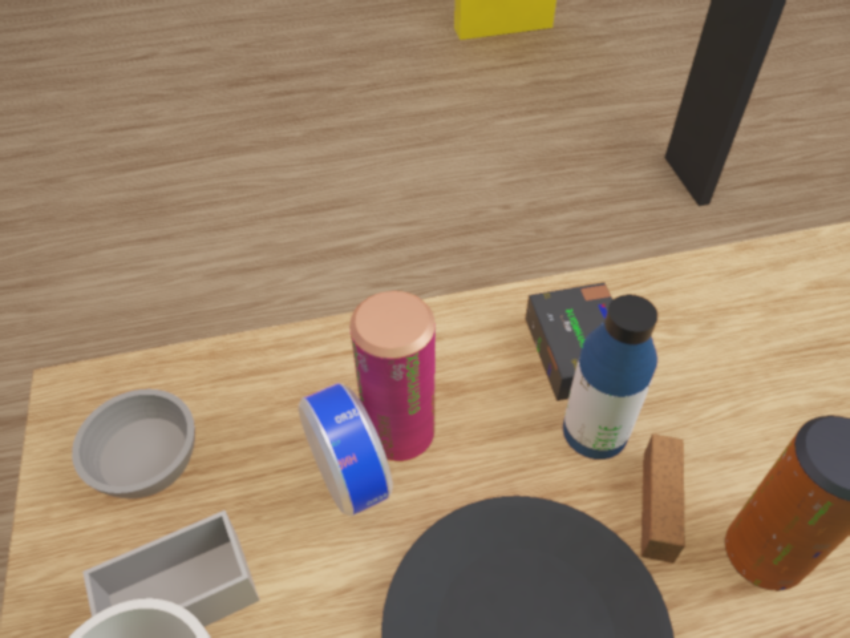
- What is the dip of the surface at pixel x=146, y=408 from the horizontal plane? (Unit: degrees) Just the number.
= 71
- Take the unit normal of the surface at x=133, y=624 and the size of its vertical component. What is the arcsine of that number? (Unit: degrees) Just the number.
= 0
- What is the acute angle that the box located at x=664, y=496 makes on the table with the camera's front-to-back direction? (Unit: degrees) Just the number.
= 13
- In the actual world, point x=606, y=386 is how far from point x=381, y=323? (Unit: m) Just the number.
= 0.149
